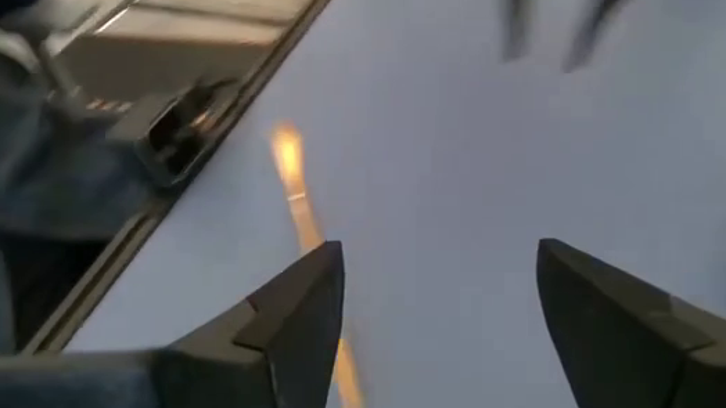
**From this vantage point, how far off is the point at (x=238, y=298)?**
0.268 m

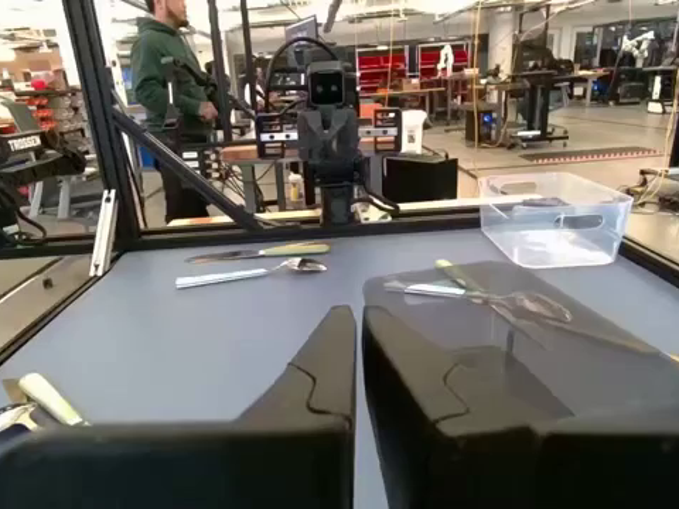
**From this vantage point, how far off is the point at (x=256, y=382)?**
0.398 m

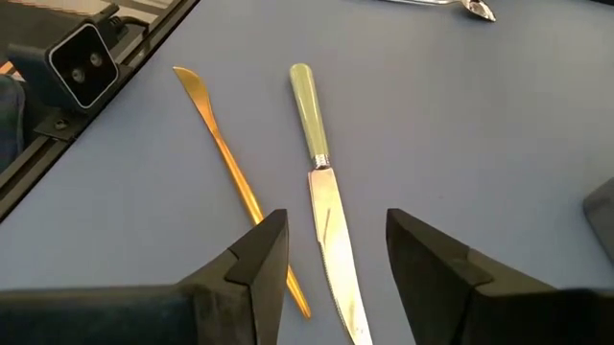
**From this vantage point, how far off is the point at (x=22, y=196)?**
0.188 m

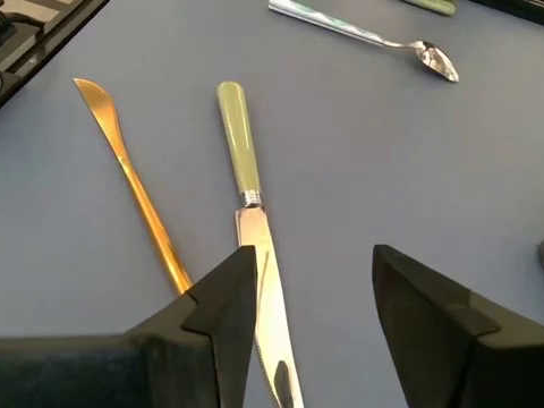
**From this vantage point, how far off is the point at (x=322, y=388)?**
0.175 m

